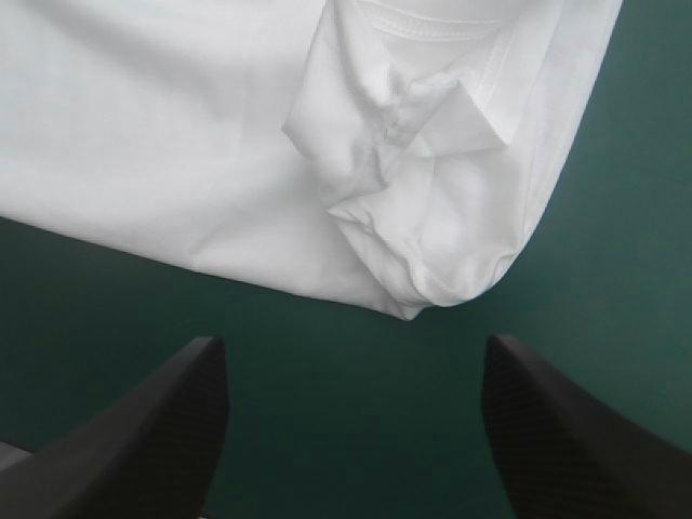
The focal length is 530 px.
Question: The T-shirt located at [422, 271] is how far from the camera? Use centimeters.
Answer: Around 21.7 cm

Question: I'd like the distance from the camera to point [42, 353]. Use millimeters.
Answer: Around 279 mm

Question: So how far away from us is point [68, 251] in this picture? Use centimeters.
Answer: Around 27.3 cm

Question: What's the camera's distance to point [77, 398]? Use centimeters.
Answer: Around 27.7 cm

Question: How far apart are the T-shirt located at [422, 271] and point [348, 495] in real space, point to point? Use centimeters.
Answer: Around 11.6 cm

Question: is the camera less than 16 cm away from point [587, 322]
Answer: Nope

